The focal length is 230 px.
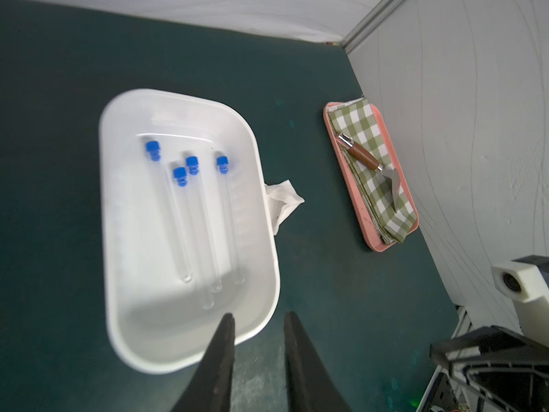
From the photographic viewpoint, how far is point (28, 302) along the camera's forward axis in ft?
0.618

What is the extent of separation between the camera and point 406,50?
0.558 metres

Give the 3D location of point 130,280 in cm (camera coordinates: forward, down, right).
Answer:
(23.2, 7.2, -15.0)

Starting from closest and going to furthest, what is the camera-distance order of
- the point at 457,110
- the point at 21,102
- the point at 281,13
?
the point at 21,102
the point at 281,13
the point at 457,110

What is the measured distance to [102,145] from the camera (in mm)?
191

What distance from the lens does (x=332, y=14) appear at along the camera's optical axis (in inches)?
19.55

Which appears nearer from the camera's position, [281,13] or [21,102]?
[21,102]

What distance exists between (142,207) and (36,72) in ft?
0.555

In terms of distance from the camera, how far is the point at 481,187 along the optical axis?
541mm

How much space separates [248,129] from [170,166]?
0.353 ft

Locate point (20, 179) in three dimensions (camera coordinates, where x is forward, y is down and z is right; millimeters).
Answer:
(200, -24, -239)

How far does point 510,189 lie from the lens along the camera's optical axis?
1.669ft

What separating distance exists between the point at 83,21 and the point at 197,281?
32.5 centimetres

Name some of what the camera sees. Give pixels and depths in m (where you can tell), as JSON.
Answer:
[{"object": "pink tray", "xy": [356, 203], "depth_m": 0.461}, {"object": "white tub", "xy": [119, 250]}]

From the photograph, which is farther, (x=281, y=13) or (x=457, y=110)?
(x=457, y=110)

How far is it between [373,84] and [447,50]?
15.9 cm

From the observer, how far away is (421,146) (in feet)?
1.950

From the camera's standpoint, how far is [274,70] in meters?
0.433
